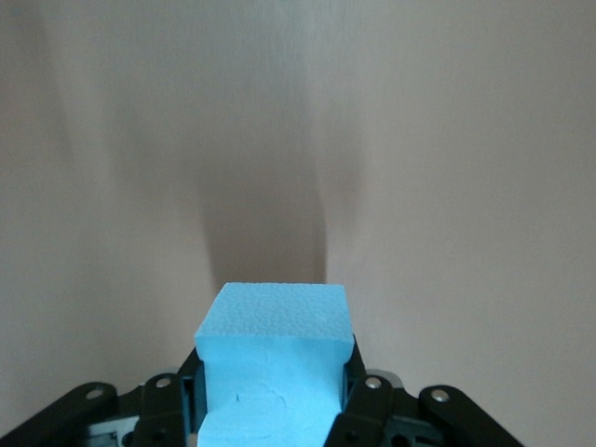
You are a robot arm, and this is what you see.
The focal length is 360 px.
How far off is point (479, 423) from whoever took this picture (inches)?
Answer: 3.7 inches
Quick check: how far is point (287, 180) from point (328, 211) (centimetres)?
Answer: 3.1 centimetres
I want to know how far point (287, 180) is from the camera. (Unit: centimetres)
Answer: 21.2 centimetres
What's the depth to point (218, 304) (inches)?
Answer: 5.8 inches
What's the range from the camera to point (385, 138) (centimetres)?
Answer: 20.8 centimetres
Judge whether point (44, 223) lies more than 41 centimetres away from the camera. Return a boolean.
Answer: false
